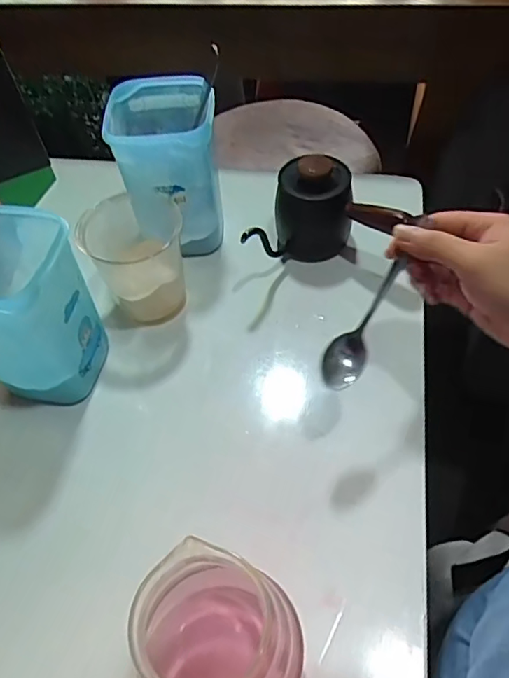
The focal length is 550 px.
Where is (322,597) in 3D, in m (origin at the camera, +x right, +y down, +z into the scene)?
(0.049, 0.185, 0.393)

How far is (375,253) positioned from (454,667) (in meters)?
0.371

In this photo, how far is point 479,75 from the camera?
24.55 inches

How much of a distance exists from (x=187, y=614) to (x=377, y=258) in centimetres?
37.6

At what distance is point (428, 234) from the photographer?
37.4 centimetres

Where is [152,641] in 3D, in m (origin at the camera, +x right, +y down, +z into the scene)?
(-0.069, 0.204, 0.371)

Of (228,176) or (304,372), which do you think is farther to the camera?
(228,176)

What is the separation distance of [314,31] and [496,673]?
591 millimetres

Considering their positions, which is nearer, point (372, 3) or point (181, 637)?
point (181, 637)

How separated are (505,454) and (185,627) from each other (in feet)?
2.466

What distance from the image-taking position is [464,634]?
36.7 centimetres

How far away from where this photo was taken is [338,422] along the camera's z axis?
1.537 feet

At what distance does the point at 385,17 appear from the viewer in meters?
0.550

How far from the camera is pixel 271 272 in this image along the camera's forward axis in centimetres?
56.8

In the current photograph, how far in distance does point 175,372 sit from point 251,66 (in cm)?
39.9

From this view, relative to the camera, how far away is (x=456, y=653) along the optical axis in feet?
1.196

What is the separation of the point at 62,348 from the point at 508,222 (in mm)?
346

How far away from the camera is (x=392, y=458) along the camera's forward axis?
44.4 cm

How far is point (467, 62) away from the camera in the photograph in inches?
23.77

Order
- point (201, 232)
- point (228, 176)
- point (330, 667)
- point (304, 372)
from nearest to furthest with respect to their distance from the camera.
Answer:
point (330, 667) < point (304, 372) < point (201, 232) < point (228, 176)

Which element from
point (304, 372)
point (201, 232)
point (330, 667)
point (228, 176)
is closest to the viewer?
point (330, 667)

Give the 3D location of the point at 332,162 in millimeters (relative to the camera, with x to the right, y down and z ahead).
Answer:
(76, -172, 535)
